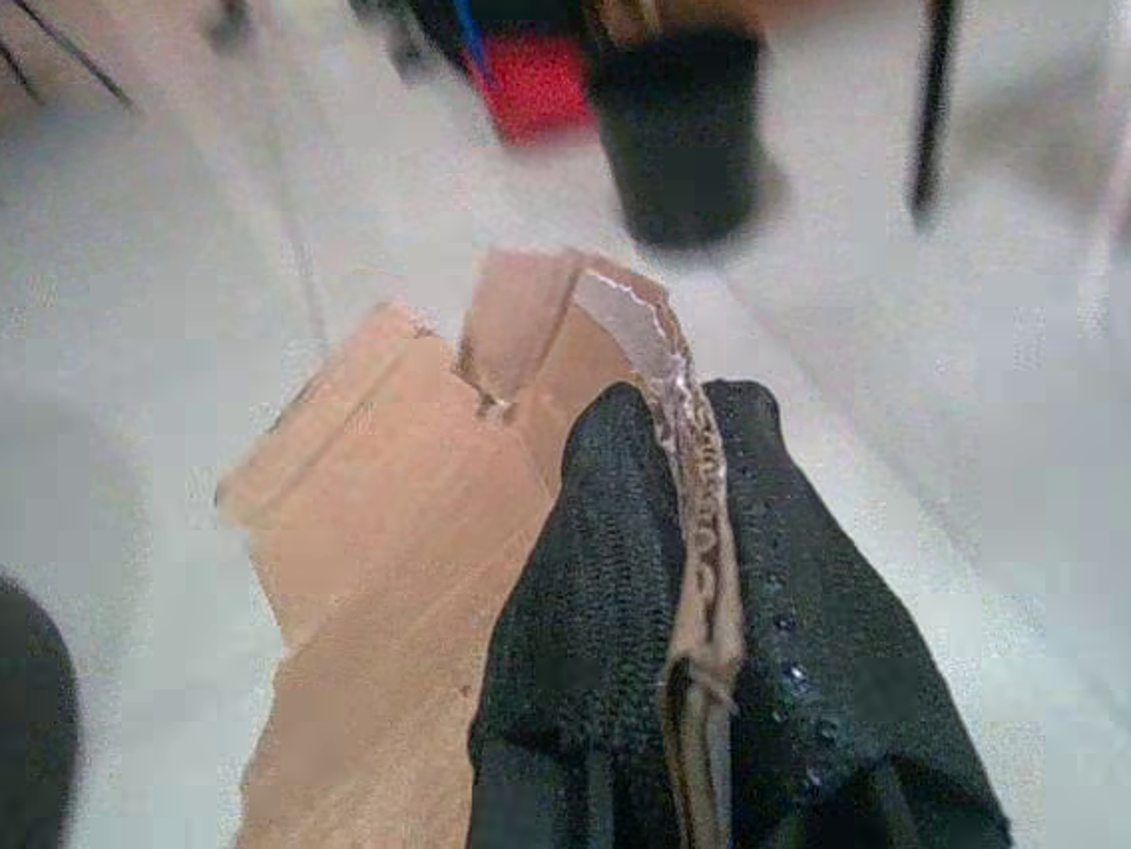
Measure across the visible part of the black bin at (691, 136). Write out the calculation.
Real size ~ 19.5 cm
Endpoints: (610, 161), (755, 118)
Apparent size = sqrt((755 - 610)**2 + (161 - 118)**2) = 151 px
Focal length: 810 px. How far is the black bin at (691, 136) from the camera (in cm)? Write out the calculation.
Depth = focal length * real size / apparent size = 810 * 19.5 / 151 = 104.6 cm
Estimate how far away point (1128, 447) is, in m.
0.844
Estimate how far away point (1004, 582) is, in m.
0.771
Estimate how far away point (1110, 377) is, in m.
0.892
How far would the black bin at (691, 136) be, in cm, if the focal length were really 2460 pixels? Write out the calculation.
Depth = focal length * real size / apparent size = 2460 * 19.5 / 151 = 317.7 cm
